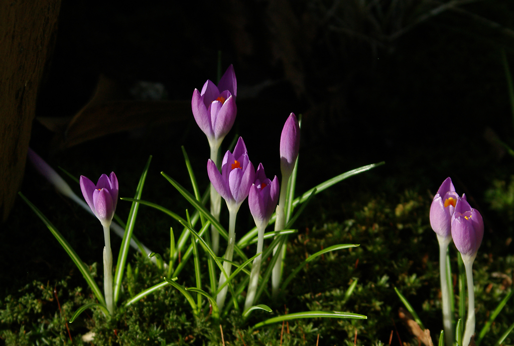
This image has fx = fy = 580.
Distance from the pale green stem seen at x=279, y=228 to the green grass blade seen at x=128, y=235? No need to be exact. 90 mm
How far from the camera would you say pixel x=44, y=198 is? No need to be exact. 407 mm
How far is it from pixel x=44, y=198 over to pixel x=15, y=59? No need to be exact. 106 mm
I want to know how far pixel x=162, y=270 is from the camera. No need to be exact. 360 mm
